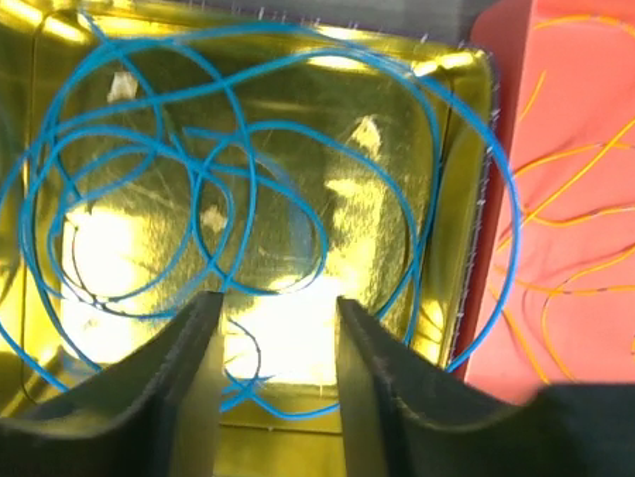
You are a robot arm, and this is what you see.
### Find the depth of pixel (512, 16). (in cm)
The camera is 18.7 centimeters from pixel (512, 16).

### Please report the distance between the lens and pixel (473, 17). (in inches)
I'd estimate 9.0 inches.

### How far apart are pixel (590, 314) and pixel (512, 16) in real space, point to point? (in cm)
Best guess: 14.3 centimeters.

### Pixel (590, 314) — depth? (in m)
Close to 0.259 meters.

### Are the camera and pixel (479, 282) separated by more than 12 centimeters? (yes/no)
yes

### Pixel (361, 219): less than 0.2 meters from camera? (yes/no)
no

